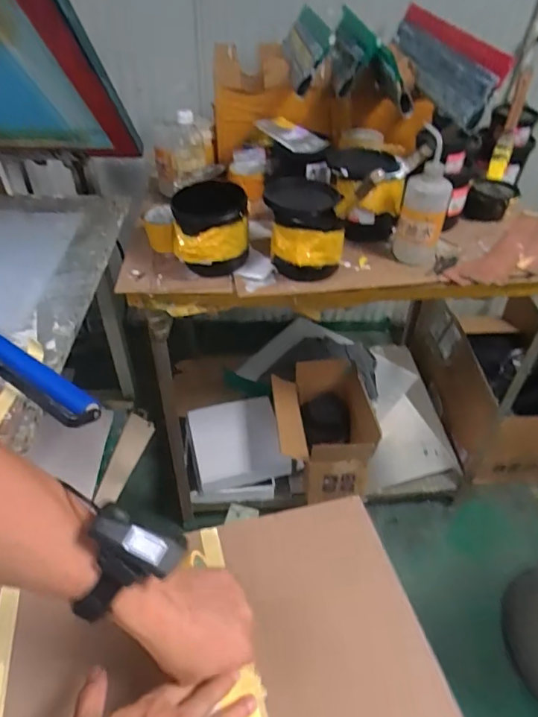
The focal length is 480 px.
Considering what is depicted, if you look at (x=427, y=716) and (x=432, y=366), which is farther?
(x=432, y=366)

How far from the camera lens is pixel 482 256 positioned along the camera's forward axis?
0.894 meters

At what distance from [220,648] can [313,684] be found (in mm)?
136

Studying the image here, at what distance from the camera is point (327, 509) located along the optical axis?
59.8 centimetres

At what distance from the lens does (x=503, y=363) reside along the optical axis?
160.3 cm

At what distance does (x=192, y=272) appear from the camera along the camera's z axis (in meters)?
0.839

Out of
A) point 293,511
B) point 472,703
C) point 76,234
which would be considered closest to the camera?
point 293,511

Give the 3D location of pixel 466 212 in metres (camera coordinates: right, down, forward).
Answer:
(0.409, -0.303, 0.998)

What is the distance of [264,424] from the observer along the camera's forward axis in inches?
55.99

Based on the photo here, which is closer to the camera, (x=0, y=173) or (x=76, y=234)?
(x=76, y=234)

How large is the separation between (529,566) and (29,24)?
1527 mm

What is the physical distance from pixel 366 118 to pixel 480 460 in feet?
3.245

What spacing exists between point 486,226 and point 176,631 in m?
0.972

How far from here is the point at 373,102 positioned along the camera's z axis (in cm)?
108.6

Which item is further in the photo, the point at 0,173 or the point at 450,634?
the point at 450,634

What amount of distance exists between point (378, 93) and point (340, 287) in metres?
0.534

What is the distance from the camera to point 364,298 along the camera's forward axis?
855mm

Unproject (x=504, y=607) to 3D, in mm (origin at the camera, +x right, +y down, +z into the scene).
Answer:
(608, 643, 1240)

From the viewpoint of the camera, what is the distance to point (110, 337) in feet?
4.763

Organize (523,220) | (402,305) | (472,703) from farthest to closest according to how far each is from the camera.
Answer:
(402,305) > (472,703) > (523,220)

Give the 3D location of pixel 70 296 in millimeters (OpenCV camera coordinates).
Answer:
(-297, -93, 718)

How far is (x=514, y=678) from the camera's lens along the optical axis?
114.4 cm

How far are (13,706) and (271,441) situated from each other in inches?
39.54
